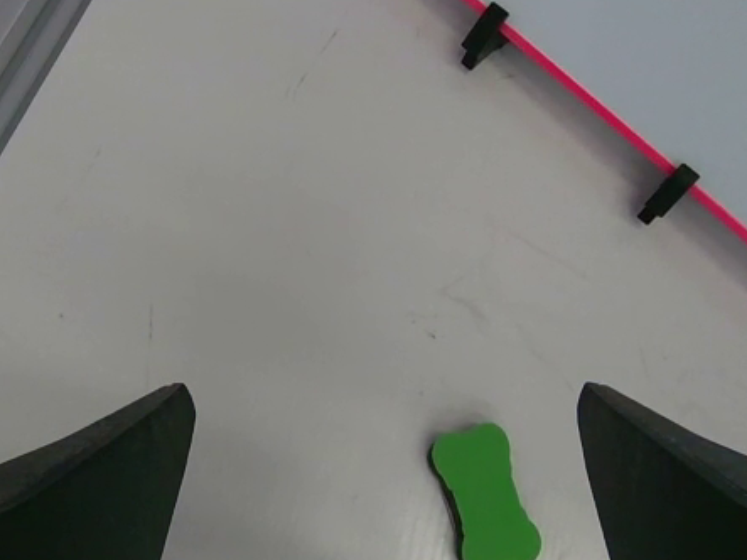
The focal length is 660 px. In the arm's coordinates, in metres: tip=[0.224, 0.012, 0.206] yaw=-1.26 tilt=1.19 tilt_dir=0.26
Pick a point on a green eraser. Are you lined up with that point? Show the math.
Green eraser: at (498, 535)
Going straight down, the gripper lands at: (349, 472)
Offset right in the image ≈ 0.073 m
Offset up in the image ≈ -0.031 m
Image right, in the arm's axes = (cos(yaw), sin(yaw)) = (cos(-1.26), sin(-1.26)) = (0.306, -0.952)
Image up, in the arm's axes = (-sin(yaw), cos(yaw)) = (0.952, 0.306)
Move = offset right × image right + offset up × image up = 0.073 × (0.306, -0.952) + (-0.031) × (0.952, 0.306) = (-0.007, -0.079) m
Target = tip + move = (0.224, 0.012) + (-0.007, -0.079) = (0.217, -0.067) m
Length of the move = √((-0.007)² + (-0.079)²) = 0.079 m
Lined up (within 0.02 m)? 0.079 ≥ 0.02, so no
